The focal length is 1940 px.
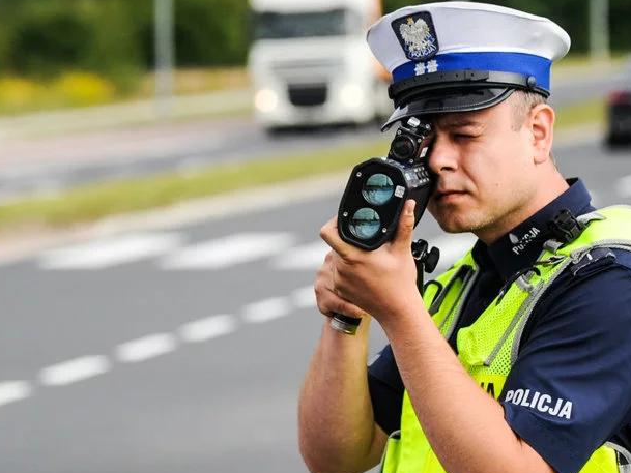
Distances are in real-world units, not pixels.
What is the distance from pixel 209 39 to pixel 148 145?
3242 centimetres

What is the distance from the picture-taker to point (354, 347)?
9.76 ft

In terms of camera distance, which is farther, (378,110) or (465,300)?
(378,110)

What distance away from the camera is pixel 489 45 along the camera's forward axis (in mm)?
2863

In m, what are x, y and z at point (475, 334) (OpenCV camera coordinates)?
(0.24, 0.15, 2.95)

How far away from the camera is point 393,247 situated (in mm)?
2650

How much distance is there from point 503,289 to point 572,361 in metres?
0.24

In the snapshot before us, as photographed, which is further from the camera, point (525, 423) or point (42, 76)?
point (42, 76)

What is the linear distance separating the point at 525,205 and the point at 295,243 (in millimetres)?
16578

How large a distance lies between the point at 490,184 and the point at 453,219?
8 centimetres

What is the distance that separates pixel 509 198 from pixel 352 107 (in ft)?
121

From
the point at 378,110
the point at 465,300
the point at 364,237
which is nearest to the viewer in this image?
the point at 364,237

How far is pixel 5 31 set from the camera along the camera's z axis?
6002cm

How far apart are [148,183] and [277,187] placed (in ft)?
5.73

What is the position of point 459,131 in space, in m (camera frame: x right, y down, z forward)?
(0.21, -0.15, 2.86)

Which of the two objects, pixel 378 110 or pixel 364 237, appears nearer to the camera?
pixel 364 237

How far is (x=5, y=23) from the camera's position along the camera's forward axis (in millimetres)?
60736

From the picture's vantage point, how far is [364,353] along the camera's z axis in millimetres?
3003

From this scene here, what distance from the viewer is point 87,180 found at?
2959cm

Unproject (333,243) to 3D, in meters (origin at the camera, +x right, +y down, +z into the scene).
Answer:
(0.02, 0.01, 2.68)

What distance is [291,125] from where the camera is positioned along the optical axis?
40764 mm

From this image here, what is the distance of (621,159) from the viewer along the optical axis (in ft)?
98.3

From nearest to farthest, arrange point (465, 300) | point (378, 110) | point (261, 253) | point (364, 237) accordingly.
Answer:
point (364, 237) → point (465, 300) → point (261, 253) → point (378, 110)
